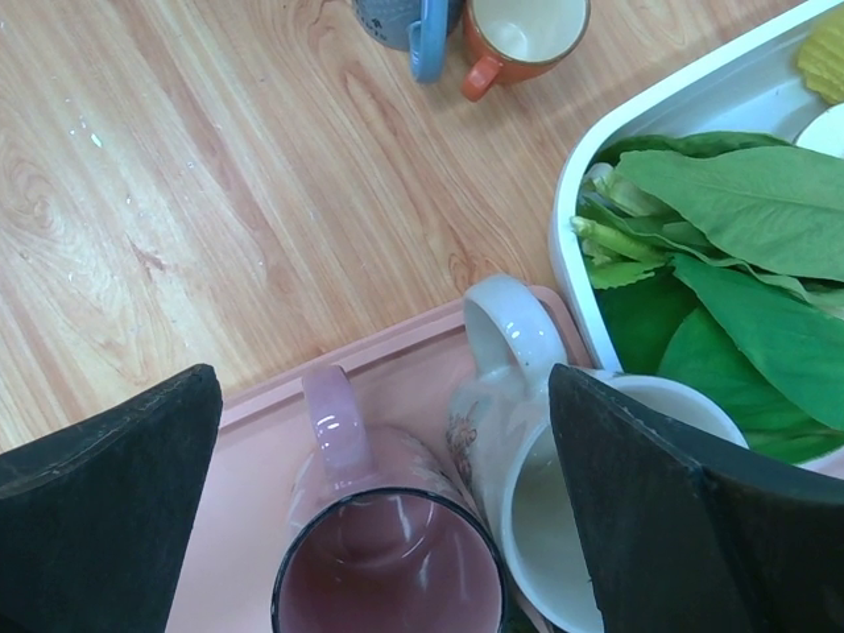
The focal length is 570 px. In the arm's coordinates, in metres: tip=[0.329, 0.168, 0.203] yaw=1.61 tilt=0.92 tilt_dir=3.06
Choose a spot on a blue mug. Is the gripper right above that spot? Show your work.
Blue mug: pixel (412, 25)
Spot straight below the gripper: (337, 356)
Error right in the image ≈ 0.042 m
Error up in the image ≈ 0.179 m
Image right, in the arm's axes = (cos(yaw), sin(yaw)) = (cos(1.61), sin(1.61)) = (-0.039, 0.999)
Image up, in the arm's axes = (-sin(yaw), cos(yaw)) = (-0.999, -0.039)
Move = error right * image right + error up * image up = 0.042 * (-0.039, 0.999) + 0.179 * (-0.999, -0.039) = (-0.180, 0.035) m
Target = tip + move = (0.329, 0.168) + (-0.180, 0.035) = (0.149, 0.203) m
Length of the move = sqrt((-0.180)^2 + 0.035^2) = 0.183 m
Lined up (within 0.02 m)? 0.183 >= 0.02, so no
